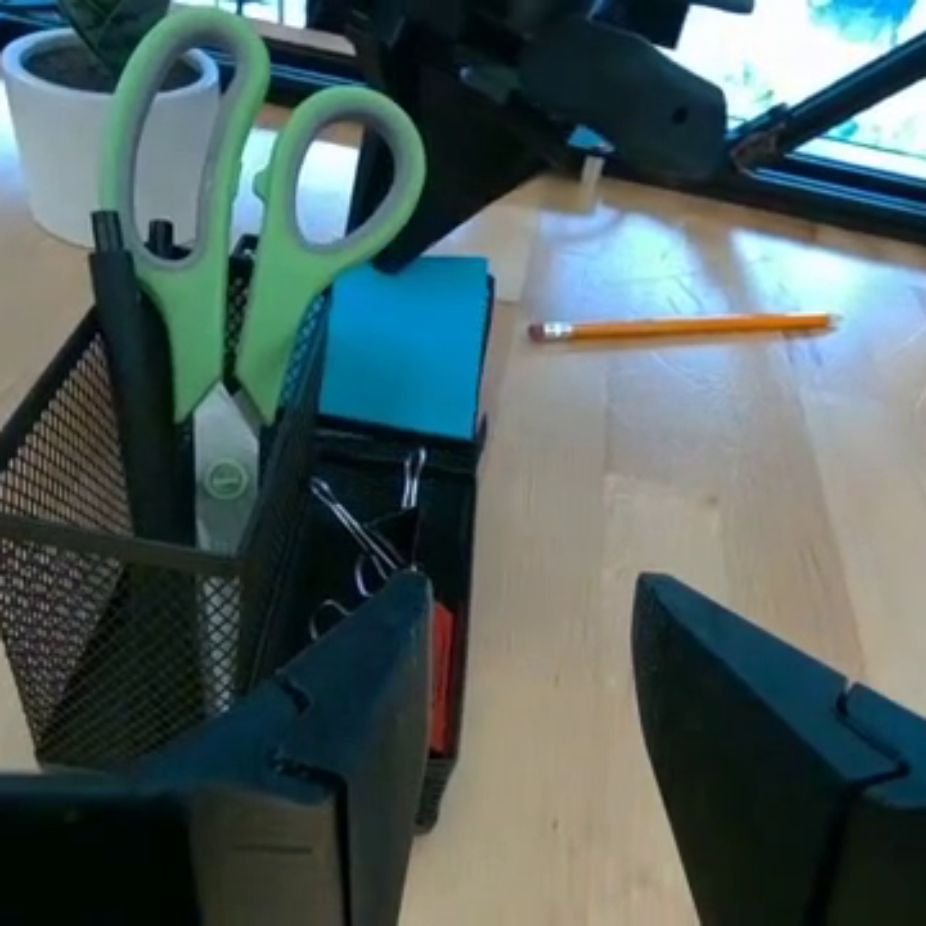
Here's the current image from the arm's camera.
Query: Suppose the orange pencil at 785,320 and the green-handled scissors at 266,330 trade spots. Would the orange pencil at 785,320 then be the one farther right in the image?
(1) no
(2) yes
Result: 1
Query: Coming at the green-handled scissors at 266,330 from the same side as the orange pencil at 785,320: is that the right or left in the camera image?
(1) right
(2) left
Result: 1
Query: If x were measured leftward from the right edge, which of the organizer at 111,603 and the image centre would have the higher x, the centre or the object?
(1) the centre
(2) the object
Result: 2
